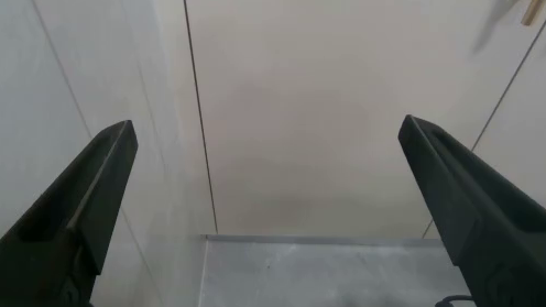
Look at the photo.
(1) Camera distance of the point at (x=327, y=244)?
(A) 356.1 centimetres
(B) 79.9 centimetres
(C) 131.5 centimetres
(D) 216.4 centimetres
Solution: (B) 79.9 centimetres
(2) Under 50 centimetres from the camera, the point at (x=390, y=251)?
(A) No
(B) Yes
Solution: (A) No
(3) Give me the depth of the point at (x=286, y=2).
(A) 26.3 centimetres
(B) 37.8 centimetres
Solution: (B) 37.8 centimetres
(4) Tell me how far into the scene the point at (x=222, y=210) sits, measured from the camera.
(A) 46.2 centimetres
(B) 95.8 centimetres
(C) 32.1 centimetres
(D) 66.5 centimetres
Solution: (D) 66.5 centimetres
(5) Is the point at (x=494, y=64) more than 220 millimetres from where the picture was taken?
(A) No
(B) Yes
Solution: (B) Yes
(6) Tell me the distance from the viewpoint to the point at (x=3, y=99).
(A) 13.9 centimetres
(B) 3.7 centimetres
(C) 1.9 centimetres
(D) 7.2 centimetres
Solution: (A) 13.9 centimetres
